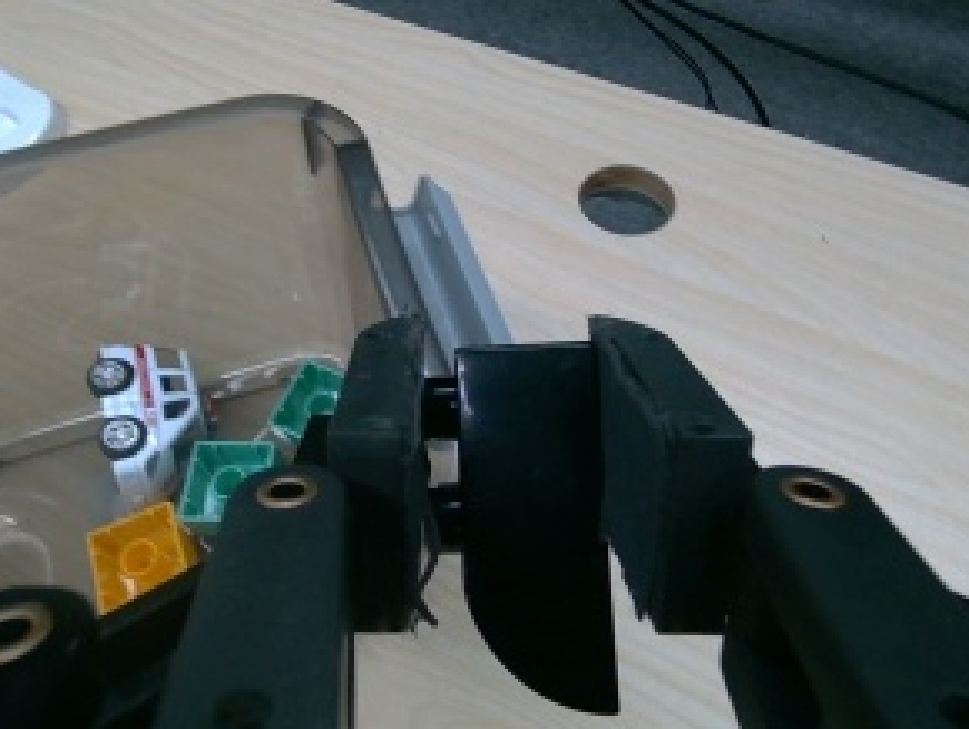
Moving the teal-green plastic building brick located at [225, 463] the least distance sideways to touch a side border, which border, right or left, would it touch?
Left

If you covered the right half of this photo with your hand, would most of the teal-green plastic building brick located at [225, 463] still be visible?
Yes

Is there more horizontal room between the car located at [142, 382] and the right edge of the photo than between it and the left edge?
Yes

